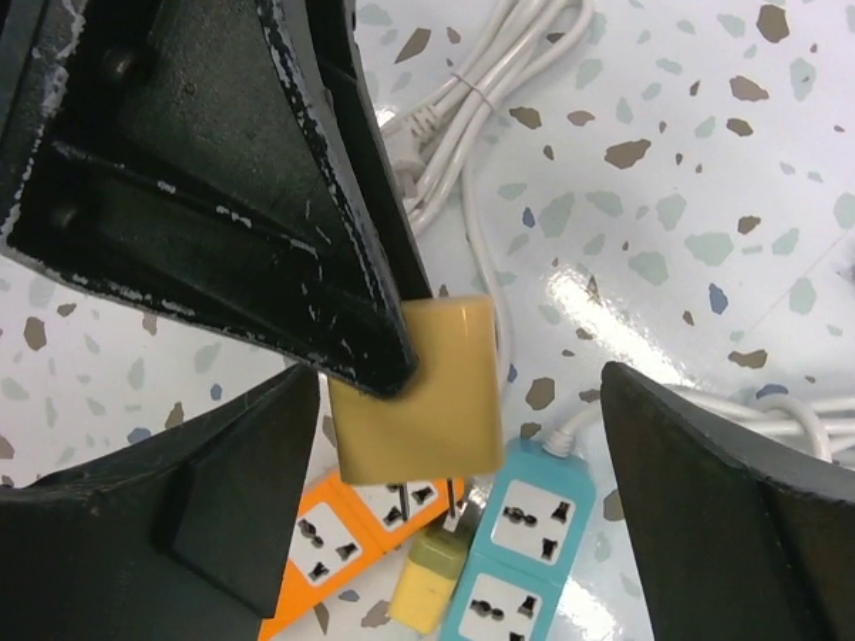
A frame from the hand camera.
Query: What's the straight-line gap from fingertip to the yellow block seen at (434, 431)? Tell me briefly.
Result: Approximately 2.1cm.
